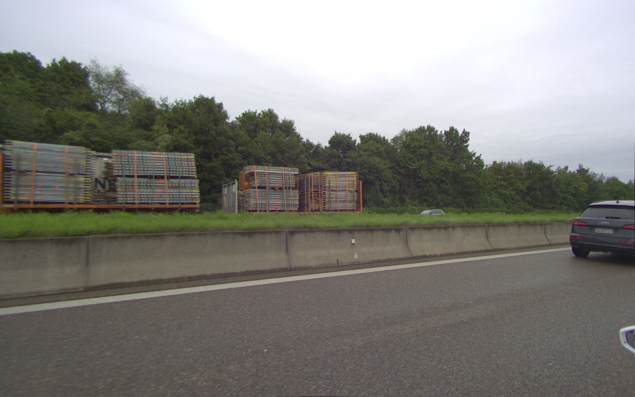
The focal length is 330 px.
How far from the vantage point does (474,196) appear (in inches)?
2273

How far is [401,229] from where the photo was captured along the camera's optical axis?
8.75 m

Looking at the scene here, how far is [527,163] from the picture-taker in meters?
69.6

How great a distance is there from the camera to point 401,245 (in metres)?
8.62

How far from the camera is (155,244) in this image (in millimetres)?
5743

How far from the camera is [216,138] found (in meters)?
41.9

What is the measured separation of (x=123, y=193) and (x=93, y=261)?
328 inches

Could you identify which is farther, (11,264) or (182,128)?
(182,128)

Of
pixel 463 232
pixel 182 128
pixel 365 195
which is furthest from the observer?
pixel 182 128

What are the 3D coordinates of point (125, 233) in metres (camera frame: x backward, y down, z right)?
(-5.51, 0.52, -3.28)

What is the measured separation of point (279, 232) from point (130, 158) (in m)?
8.97

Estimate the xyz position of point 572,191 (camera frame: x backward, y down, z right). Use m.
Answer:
(-76.70, -2.22, 59.53)

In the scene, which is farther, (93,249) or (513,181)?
(513,181)

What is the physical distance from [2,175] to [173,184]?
5.30 m

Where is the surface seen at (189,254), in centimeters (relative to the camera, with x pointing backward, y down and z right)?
(-597, 94, -239)

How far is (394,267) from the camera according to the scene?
282 inches

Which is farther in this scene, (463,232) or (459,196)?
(459,196)

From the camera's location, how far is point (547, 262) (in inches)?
321

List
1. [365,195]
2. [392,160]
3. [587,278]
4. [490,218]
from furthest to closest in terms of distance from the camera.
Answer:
[392,160] > [365,195] > [490,218] > [587,278]

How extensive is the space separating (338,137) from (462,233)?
41.4 m

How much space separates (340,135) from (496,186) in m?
37.1

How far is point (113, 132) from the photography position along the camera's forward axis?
105 ft

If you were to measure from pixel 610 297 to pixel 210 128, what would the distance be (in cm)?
3595
